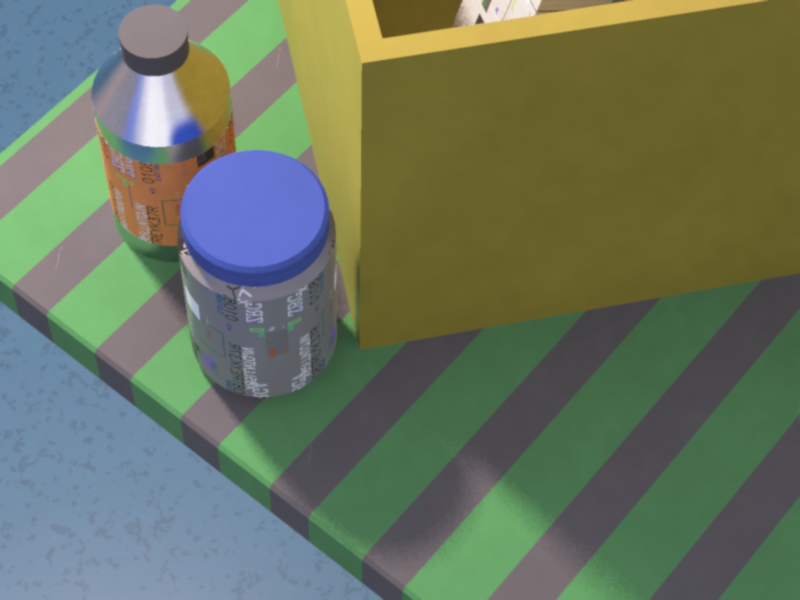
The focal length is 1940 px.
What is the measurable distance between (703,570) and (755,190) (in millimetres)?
173

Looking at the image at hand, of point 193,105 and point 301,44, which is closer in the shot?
point 193,105

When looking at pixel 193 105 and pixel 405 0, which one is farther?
pixel 405 0

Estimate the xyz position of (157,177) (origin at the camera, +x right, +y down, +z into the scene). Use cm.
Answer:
(-11.1, -5.6, 88.8)

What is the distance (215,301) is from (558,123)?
0.168 meters

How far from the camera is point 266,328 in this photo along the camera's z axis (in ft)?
2.794

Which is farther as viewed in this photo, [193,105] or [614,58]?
[193,105]

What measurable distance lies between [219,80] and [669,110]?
208 mm

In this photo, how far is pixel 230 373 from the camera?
89.2cm

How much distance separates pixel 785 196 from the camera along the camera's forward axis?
0.889 m

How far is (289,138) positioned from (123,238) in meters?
0.102

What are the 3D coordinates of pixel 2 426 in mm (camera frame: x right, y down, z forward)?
(-356, 113, 1733)

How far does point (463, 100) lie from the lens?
0.773 metres

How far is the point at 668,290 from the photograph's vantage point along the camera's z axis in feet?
3.089

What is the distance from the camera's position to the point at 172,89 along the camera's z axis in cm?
85.8

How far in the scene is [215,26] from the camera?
3.370ft

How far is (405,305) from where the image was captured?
90.0 cm
